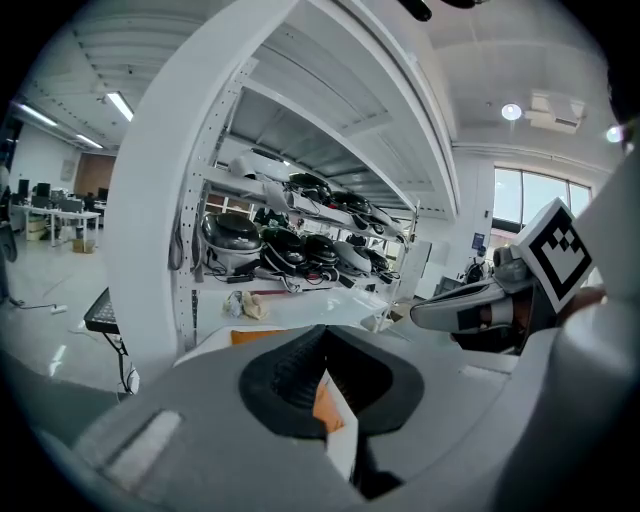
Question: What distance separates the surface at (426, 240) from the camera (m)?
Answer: 3.758 metres.

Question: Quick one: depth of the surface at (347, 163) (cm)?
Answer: 99.4 centimetres.

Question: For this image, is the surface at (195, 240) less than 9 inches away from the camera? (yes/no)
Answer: No.

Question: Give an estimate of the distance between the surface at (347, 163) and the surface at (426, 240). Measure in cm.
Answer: 388.2 centimetres.

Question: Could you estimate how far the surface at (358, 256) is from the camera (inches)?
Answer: 47.2 inches.

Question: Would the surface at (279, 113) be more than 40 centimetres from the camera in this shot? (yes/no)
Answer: Yes.

